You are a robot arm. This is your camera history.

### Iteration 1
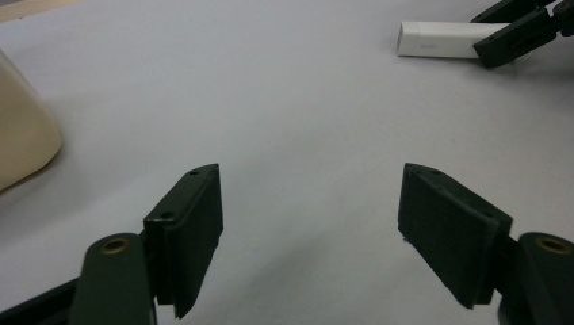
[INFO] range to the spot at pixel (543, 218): 0.15 meters.
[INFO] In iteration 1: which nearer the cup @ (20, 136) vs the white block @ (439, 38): The cup.

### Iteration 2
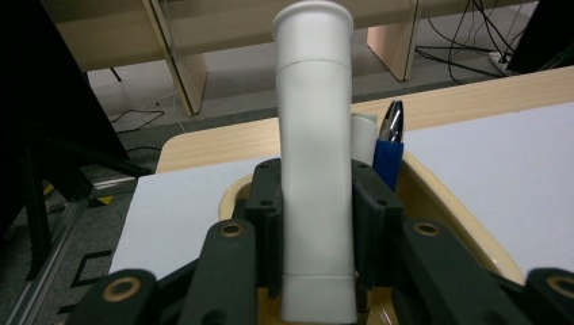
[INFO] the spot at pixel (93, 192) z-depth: 1.26 meters.
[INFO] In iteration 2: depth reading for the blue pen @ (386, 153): 0.11 meters.
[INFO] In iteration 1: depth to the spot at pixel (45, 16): 0.28 meters.
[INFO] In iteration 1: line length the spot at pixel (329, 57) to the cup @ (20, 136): 0.20 meters.
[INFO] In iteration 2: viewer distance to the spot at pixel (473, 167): 0.26 meters.
